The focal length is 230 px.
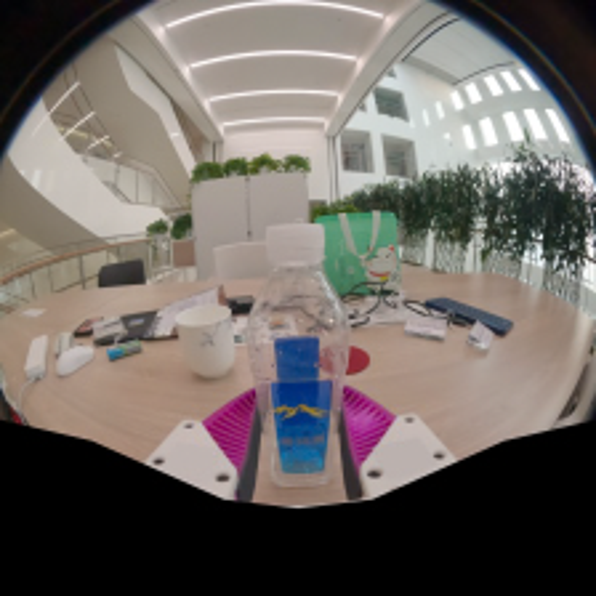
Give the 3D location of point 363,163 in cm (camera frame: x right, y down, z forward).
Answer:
(207.5, -432.9, 647.2)

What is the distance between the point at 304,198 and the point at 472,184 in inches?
88.24

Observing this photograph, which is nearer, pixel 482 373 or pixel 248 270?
pixel 482 373

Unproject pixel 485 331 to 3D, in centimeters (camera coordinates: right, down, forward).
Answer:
(40.1, 7.5, 37.4)

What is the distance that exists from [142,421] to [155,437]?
0.038 metres

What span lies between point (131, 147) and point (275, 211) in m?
4.773

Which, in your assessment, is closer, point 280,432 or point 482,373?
point 280,432

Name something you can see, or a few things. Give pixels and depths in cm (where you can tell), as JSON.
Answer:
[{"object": "broad round wooden table", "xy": [493, 373]}, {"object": "dark chair", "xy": [121, 272], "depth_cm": 135.0}, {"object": "white mug", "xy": [208, 336], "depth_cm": 28.8}]

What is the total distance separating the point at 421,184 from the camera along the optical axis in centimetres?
279.0

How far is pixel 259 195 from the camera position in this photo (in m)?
2.777

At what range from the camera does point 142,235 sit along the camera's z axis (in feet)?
14.298

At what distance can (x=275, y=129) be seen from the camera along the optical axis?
6.357 metres

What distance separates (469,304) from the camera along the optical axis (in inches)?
23.19

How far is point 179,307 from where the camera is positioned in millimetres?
583

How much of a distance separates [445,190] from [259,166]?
2.532 meters

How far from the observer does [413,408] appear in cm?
23.9

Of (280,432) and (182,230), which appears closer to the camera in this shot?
(280,432)

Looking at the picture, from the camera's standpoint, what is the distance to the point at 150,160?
14.471ft
